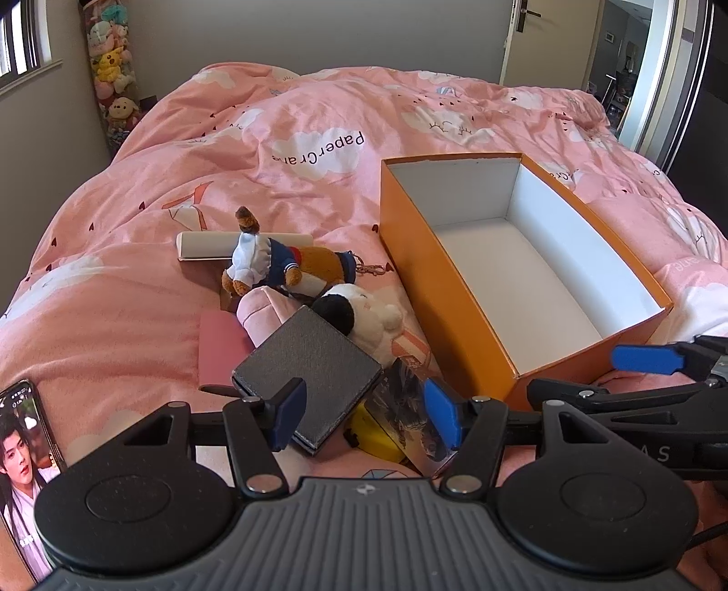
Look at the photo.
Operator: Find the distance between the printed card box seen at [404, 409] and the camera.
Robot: ~244 millimeters.
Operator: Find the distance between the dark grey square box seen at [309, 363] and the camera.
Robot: ~206 millimeters.
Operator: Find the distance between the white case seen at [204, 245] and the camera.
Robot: ~310 millimeters.
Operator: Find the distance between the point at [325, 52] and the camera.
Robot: ~1348 millimeters.
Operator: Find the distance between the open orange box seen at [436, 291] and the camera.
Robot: ~291 millimeters.
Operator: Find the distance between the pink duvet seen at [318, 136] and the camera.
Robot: ~532 millimeters.
